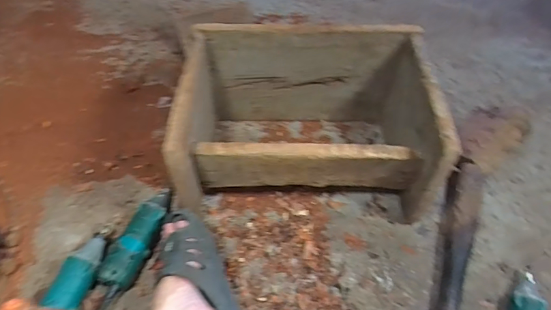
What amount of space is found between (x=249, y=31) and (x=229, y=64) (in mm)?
102

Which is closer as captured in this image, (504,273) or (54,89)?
(504,273)

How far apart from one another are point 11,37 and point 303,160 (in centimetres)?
94.8

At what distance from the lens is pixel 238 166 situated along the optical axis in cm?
65.5

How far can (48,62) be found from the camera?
3.371ft

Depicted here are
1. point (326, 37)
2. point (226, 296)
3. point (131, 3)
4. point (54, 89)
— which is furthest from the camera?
point (131, 3)

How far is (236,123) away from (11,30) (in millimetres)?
735

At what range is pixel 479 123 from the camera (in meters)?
0.90

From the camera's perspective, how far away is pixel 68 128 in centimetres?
88.1

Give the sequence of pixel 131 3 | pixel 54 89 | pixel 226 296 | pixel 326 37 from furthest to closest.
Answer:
1. pixel 131 3
2. pixel 54 89
3. pixel 326 37
4. pixel 226 296

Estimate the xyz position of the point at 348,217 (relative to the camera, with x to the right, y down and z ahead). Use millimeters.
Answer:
(140, 119, 756)

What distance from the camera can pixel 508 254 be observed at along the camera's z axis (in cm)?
72.8

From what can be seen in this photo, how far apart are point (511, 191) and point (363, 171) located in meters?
0.36

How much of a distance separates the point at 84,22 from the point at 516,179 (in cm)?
119.6

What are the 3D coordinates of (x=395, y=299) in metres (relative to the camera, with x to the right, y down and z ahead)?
(0.201, 0.242, 0.664)

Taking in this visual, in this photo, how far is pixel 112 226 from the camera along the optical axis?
0.72 meters

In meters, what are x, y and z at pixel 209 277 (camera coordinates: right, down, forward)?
(-0.099, 0.183, 0.592)

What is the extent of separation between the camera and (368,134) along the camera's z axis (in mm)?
915

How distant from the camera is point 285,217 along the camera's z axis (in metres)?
0.76

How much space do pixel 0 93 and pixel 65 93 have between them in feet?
0.50

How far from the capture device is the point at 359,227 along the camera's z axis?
0.74 m

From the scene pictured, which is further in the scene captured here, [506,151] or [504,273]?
[506,151]

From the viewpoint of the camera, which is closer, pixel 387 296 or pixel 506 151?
pixel 387 296
